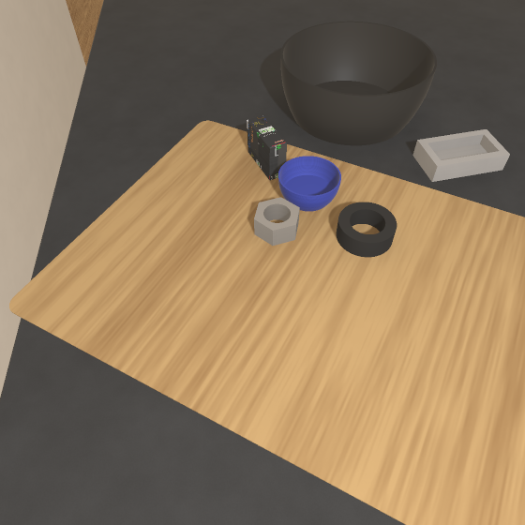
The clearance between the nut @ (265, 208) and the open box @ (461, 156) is 15 cm.
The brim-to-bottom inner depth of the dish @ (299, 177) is 2 cm.
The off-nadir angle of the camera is 40°.
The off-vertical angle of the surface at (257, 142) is 0°.
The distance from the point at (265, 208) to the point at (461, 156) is 23 cm.
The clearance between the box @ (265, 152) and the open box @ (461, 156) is 14 cm.
